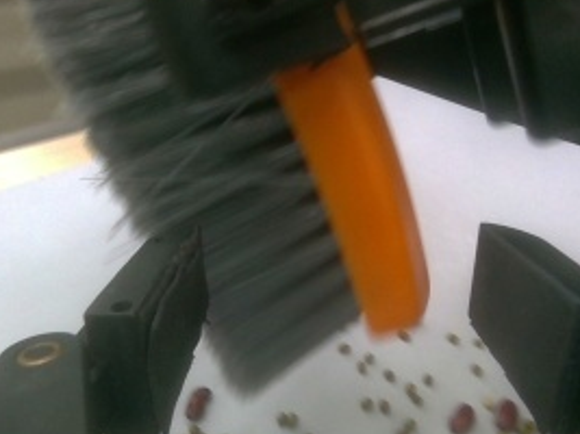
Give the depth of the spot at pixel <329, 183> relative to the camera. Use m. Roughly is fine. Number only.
0.08
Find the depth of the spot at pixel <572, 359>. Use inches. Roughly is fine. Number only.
3
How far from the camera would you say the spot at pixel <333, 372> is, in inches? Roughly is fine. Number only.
9
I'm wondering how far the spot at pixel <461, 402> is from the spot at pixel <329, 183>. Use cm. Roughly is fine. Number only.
17
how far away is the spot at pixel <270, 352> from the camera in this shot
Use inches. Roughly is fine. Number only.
5
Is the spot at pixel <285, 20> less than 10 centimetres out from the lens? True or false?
true
